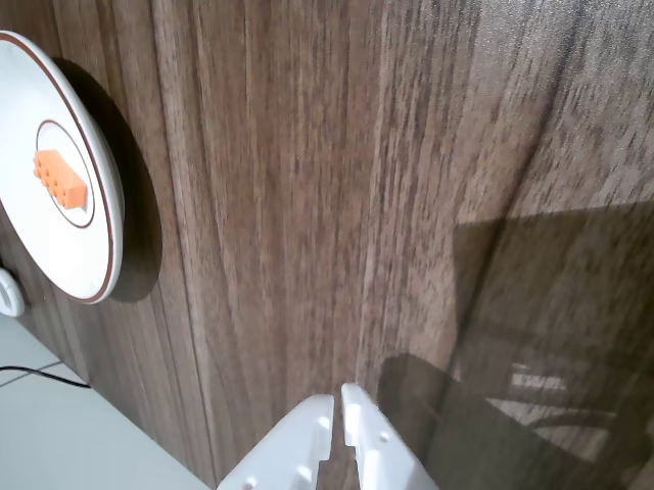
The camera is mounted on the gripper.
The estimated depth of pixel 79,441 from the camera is 35.6cm.
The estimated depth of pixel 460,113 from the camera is 9.1cm.
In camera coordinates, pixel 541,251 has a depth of 9.0cm.
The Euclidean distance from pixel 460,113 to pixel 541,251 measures 4.1cm.
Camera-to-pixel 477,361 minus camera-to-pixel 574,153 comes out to 3.1cm.
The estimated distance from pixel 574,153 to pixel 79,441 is 44.2cm.
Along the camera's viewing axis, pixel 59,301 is 35.0cm out.
